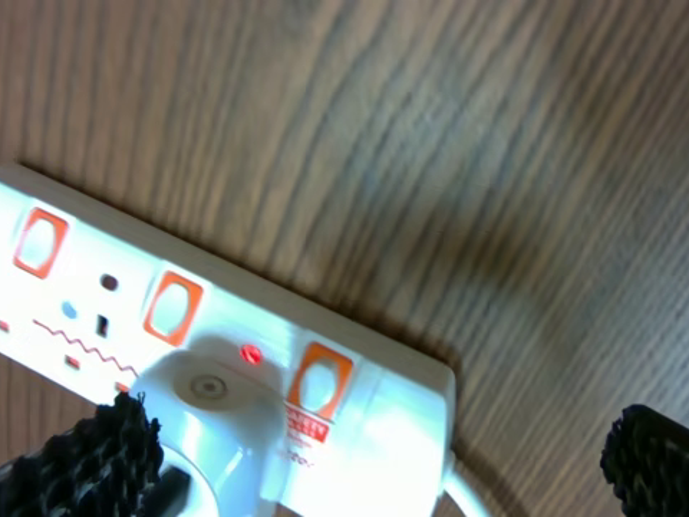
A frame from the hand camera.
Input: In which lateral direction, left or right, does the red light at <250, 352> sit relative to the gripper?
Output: Left
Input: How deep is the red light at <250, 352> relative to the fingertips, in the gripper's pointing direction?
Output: Around 0.049 m
